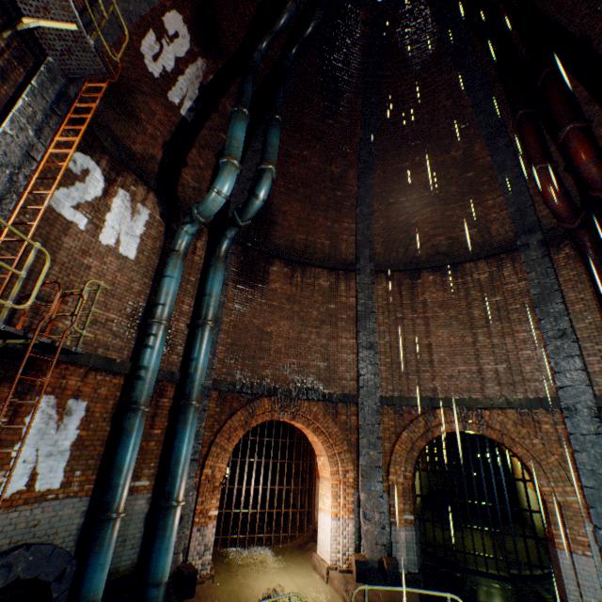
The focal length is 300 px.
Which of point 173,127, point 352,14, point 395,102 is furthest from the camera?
point 395,102

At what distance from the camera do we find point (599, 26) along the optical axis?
821 centimetres

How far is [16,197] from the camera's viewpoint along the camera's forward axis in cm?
512

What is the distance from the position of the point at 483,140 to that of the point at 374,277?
619cm

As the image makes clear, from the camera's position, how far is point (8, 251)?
5.20 m

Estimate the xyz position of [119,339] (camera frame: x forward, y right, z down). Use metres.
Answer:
(7.09, -4.26, 0.90)

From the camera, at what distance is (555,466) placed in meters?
7.61

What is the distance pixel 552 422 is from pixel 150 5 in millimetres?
14896

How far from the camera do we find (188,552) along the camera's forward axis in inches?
281

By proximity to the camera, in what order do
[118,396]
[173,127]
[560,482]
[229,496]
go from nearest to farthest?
[118,396], [560,482], [173,127], [229,496]

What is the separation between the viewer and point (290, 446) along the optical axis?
14.6 m

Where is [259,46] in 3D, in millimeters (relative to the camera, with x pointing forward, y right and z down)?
(9461, -1316, -7997)

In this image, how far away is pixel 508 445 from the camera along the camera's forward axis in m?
8.44

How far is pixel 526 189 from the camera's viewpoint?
32.9 feet

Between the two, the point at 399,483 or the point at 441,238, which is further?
the point at 441,238

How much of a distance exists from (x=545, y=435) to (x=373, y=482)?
4790mm

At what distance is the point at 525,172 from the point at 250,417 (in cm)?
1207

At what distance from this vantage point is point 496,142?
10.6 metres

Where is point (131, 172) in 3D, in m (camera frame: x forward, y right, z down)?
(7.90, -4.46, -3.37)

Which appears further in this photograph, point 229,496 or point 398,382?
point 229,496

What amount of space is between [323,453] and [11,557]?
718cm

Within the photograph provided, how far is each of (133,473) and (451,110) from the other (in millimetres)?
15228

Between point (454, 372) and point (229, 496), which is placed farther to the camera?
point (229, 496)
